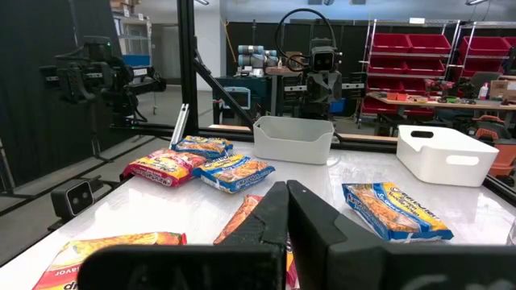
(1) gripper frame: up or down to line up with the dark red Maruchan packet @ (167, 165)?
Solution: Go down.
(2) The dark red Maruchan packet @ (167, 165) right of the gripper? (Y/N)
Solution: N
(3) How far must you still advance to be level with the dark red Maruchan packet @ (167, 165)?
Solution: 36.2 cm along the approach axis.
